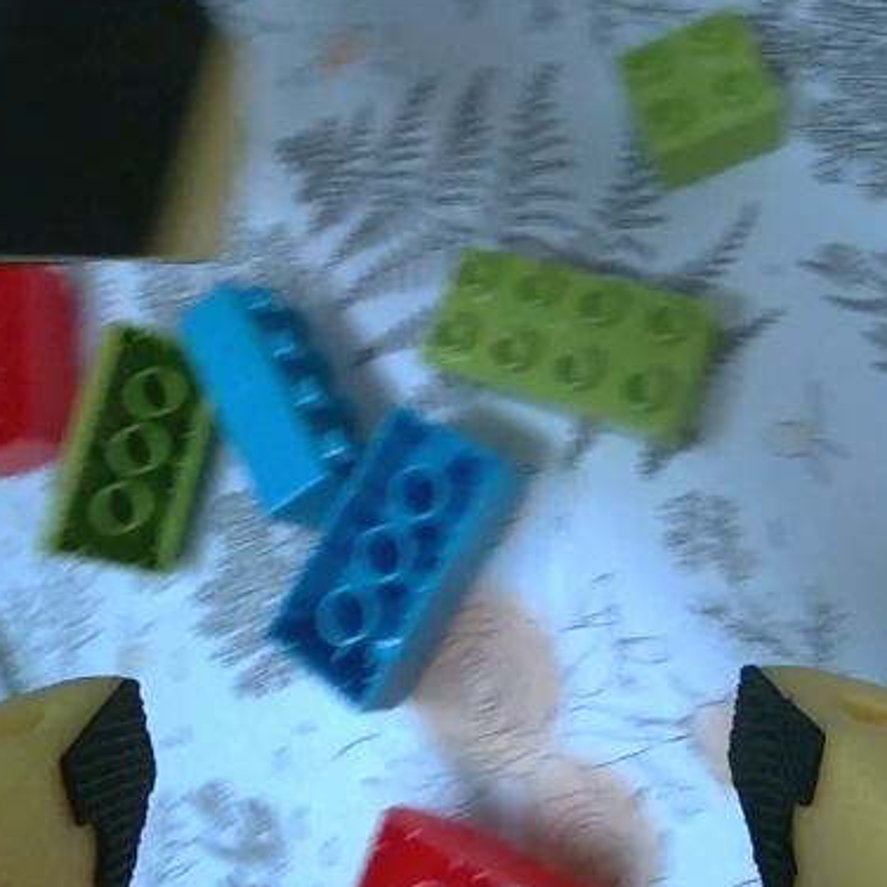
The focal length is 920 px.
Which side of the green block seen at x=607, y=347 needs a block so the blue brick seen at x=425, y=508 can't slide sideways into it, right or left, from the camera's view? left
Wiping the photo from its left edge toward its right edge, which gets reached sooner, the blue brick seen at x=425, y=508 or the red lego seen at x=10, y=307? the red lego
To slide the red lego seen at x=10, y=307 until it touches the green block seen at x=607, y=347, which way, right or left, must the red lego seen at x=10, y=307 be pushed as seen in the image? right
